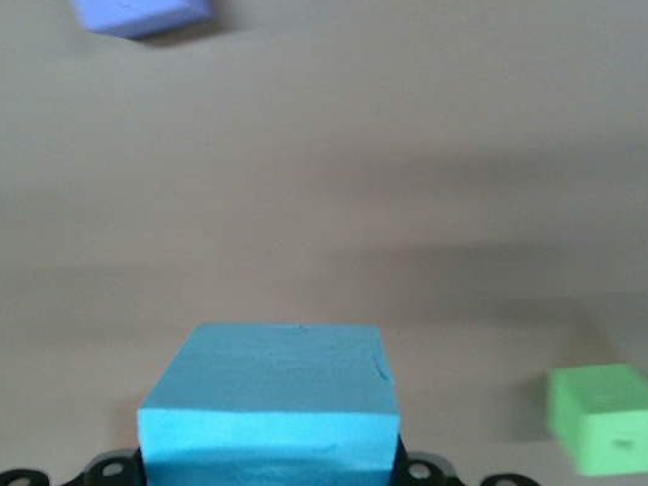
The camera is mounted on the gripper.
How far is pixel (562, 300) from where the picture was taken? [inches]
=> ~15.5 in
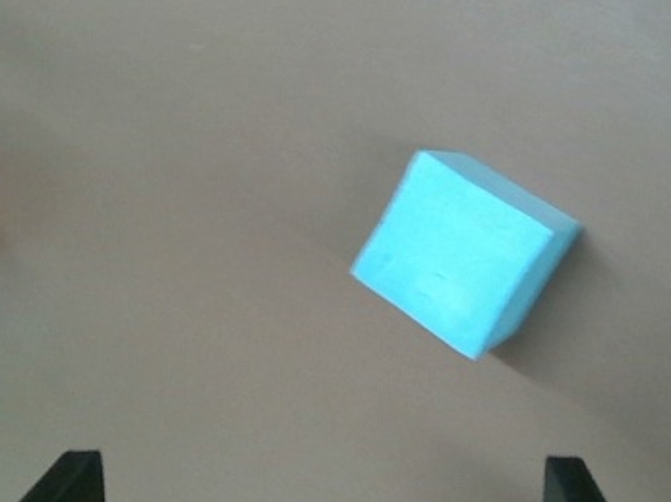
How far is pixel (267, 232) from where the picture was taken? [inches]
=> ~16.1 in
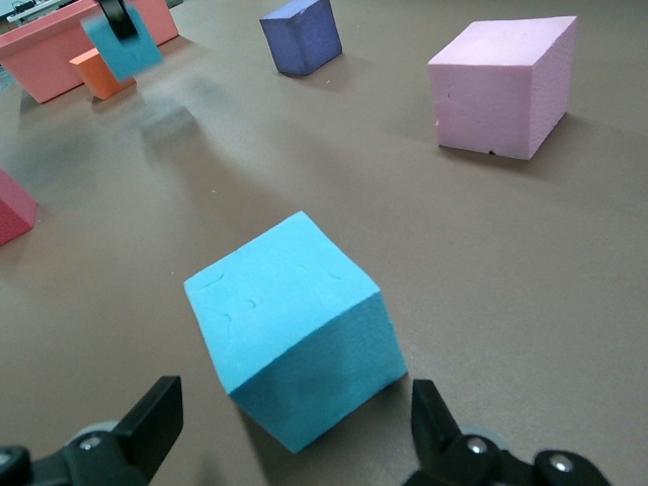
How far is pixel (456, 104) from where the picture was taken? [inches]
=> ~9.9 in
